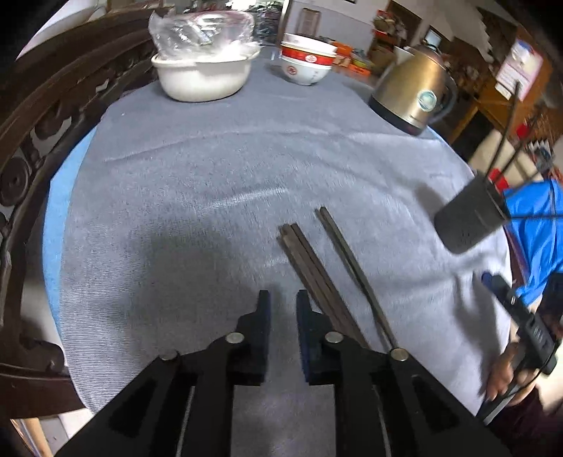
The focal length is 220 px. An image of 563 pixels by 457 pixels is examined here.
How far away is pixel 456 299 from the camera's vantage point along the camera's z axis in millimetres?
195

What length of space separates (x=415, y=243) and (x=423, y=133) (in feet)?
1.33

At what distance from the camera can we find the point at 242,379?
6.4cm

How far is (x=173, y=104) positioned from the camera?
26.4cm

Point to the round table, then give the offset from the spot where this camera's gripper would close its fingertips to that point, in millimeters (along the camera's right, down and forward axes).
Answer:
(175, 196), offset (-99, -77, 54)

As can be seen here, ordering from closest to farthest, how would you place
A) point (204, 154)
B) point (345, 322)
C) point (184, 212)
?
point (345, 322)
point (184, 212)
point (204, 154)

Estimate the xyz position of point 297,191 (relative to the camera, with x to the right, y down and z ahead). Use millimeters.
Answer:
(17, -52, 217)

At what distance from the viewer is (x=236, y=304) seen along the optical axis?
15.2 centimetres

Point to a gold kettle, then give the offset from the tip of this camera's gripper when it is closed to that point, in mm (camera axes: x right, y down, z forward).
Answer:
(411, 94), offset (269, -337, 175)

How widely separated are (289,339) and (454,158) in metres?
0.58

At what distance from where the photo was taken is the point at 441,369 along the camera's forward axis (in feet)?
0.49

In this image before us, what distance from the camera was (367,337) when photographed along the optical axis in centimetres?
15.7

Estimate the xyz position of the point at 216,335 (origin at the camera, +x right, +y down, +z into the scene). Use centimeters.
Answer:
(-4.5, 6.6, 13.7)

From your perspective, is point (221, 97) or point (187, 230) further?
point (221, 97)

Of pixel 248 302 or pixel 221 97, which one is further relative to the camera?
pixel 221 97

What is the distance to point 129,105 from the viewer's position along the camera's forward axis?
9.85 inches

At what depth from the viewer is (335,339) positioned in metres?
0.08

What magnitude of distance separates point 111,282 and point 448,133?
295.0 centimetres

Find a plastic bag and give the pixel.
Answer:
[202, 36]

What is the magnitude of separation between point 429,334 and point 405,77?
1.512 feet
